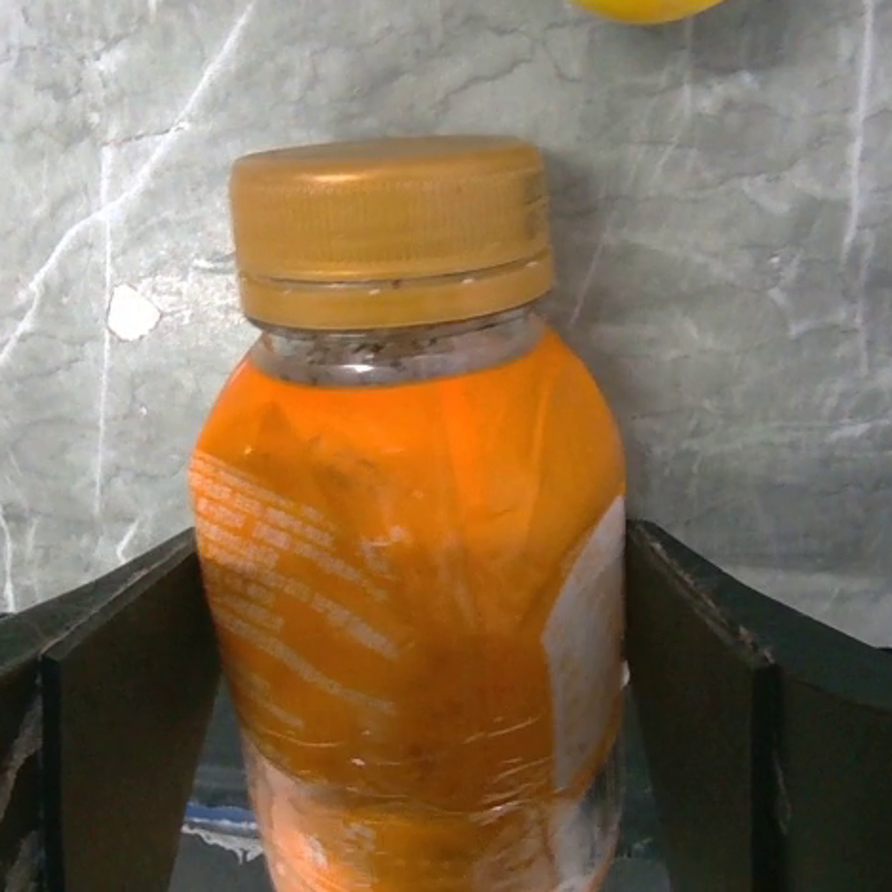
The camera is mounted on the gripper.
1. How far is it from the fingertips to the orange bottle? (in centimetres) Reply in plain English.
I estimate 5.3 centimetres.
